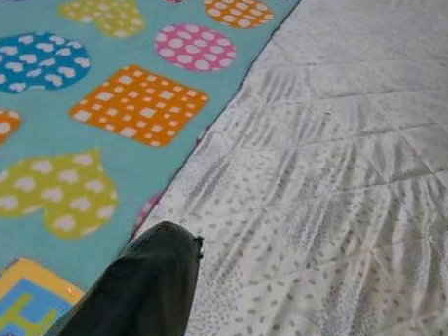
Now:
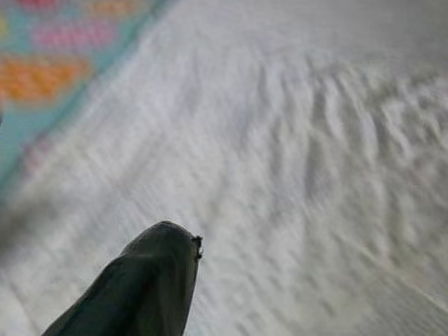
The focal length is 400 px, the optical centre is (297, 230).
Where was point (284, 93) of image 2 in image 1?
[365, 195]
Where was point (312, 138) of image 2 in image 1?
[374, 267]
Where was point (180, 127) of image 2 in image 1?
[268, 218]
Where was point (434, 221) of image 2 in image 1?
out of view
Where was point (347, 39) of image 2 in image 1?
[442, 127]
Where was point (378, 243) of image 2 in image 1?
out of view
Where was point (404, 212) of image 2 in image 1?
out of view
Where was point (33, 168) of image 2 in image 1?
hidden
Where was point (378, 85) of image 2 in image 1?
out of view
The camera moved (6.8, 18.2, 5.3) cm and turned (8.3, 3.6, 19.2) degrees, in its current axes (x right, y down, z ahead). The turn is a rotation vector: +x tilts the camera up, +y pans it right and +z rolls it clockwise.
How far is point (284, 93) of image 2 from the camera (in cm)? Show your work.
In image 1: (365, 195)
Lens distortion: small
With the camera's turn undone = (365, 195) rotated by (-8.3, -3.6, -19.2) degrees = (334, 236)
Parallax in y = 236 − 93 = 143 px
Pixels from centre = 236 − 230 = 6 px
Depth = (focal length × move down − pixels from centre × move ahead) / parallax = (400 × 18.2 − 6 × 5.3) / 143 = (7280 − 31.8) / 143 = 7248.2 / 143 = 50.7 cm
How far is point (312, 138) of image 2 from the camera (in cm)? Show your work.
In image 1: (374, 267)
Lens distortion: small
With the camera's turn undone = (374, 267) rotated by (-8.3, -3.6, -19.2) degrees = (367, 301)
Parallax in y = 301 − 138 = 163 px
Pixels from centre = 301 − 230 = 71 px
Depth = (focal length × move down − pixels from centre × move ahead) / parallax = (400 × 18.2 − 71 × 5.3) / 163 = (7280 − 376.3) / 163 = 6903.7 / 163 = 42.4 cm
